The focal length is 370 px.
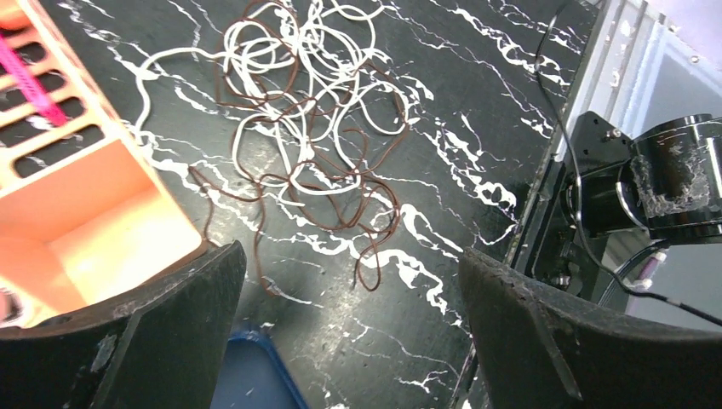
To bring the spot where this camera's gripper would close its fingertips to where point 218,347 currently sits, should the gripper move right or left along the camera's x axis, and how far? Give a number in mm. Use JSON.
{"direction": "left", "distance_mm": 43}

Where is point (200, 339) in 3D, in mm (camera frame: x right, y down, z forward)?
(-46, 39, 109)

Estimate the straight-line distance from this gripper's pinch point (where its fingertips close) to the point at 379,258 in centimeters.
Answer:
15.4

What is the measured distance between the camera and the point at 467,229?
327 mm

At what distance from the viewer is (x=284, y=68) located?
0.309 m

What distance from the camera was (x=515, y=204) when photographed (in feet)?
1.138

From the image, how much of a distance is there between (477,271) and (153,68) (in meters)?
0.280

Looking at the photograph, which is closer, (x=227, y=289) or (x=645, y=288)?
(x=227, y=289)

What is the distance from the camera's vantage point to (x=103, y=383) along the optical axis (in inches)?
2.65

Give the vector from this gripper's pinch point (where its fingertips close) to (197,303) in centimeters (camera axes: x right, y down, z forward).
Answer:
(-4.3, 1.0, -4.2)

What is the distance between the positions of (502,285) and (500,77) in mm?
324

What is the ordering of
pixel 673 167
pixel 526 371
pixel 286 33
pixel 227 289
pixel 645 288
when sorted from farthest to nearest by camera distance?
pixel 645 288
pixel 286 33
pixel 673 167
pixel 227 289
pixel 526 371

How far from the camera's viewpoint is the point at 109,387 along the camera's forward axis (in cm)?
6.9

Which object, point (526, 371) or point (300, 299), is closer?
point (526, 371)

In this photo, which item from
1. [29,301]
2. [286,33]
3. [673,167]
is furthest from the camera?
[286,33]

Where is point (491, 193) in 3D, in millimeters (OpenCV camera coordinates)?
(128, -13, 342)

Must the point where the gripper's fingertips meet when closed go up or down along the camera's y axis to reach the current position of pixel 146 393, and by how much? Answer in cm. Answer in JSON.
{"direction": "down", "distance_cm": 2.4}

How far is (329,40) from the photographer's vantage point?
0.325 m

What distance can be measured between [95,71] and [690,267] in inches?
23.23

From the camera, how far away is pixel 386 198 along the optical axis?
31.2cm

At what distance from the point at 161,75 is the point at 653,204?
1.244 ft

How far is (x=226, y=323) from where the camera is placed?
131mm

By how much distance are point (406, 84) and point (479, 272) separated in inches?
9.96

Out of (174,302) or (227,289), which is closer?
(174,302)

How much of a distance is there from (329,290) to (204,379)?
17.5 centimetres

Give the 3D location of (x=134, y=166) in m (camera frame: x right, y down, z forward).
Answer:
(-0.131, -0.025, 0.218)

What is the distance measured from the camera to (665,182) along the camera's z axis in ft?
0.837
